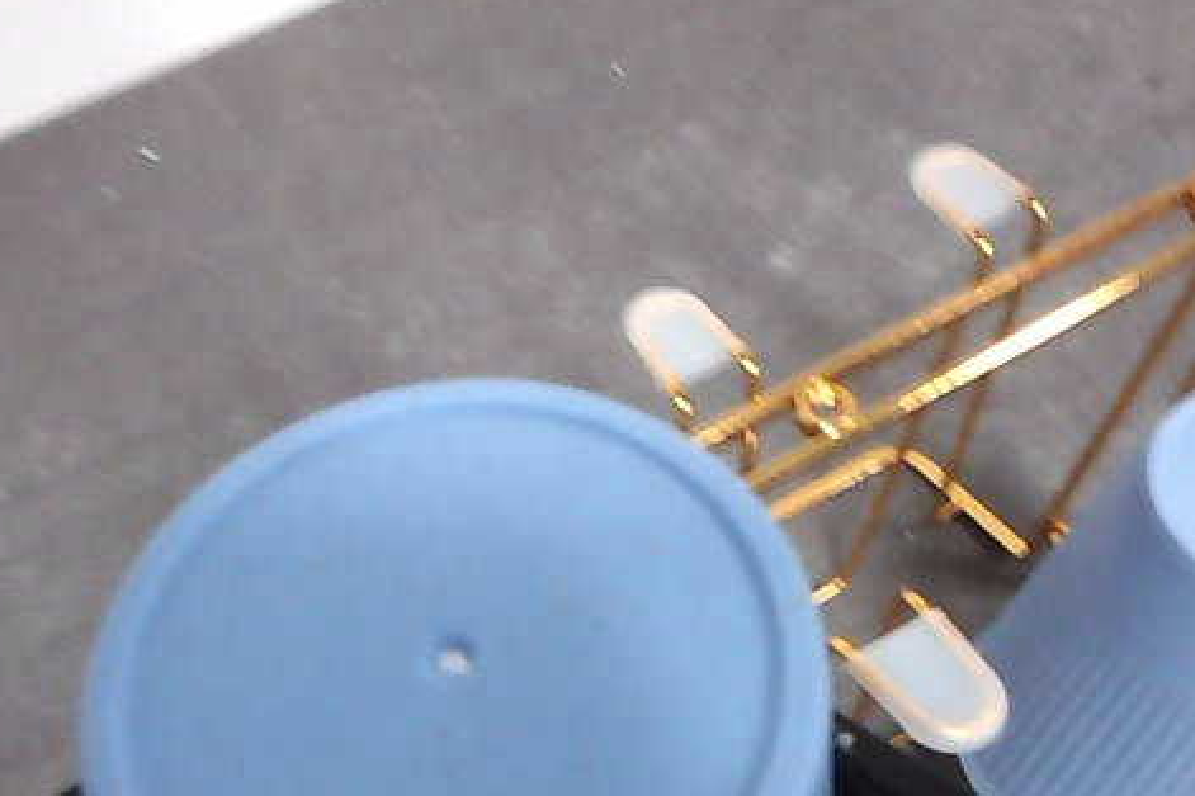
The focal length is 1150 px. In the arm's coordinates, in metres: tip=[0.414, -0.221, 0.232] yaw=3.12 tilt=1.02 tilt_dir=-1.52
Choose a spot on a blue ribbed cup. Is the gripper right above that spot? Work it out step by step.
Blue ribbed cup: pixel (1142, 652)
Going straight down, the gripper lands at: (505, 748)
Gap right in the image: about 0.117 m
Gap up in the image: about 0.061 m
Image right, in the arm's axes = (cos(yaw), sin(yaw)) = (cos(3.12), sin(3.12)) = (-1.000, 0.022)
Image up, in the arm's axes = (-sin(yaw), cos(yaw)) = (-0.022, -1.000)
Move = gap right * image right + gap up * image up = 0.117 * (-1.000, 0.022) + 0.061 * (-0.022, -1.000) = (-0.118, -0.058) m
Goal = tip + move = (0.414, -0.221) + (-0.118, -0.058) = (0.296, -0.279) m
Distance to move = sqrt((-0.118)^2 + (-0.058)^2) = 0.131 m
Lined up (within 0.02 m)? 0.131 >= 0.02, so no
